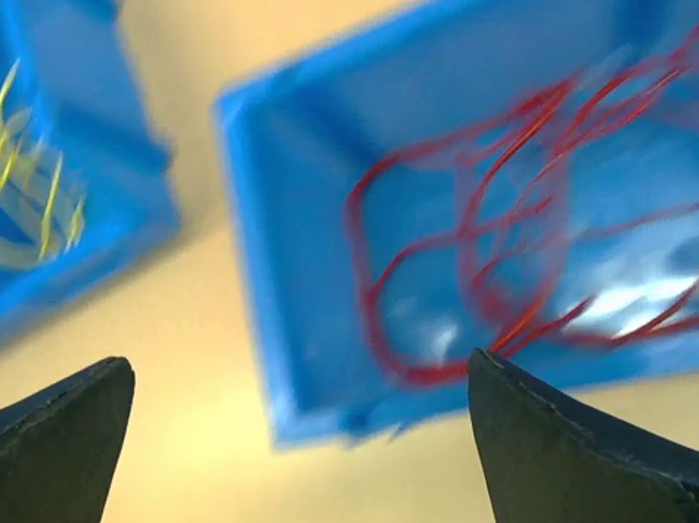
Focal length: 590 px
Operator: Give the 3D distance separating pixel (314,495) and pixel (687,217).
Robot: Somewhere around 24.2 cm.
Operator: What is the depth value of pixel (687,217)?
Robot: Close to 27.9 cm.
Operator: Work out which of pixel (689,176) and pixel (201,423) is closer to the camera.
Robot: Pixel (689,176) is in front.
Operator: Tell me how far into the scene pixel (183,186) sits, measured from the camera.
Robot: Approximately 39.3 cm.
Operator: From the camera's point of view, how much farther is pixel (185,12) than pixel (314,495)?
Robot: Looks like 8.3 cm.
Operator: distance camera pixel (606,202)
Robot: About 29.2 cm.
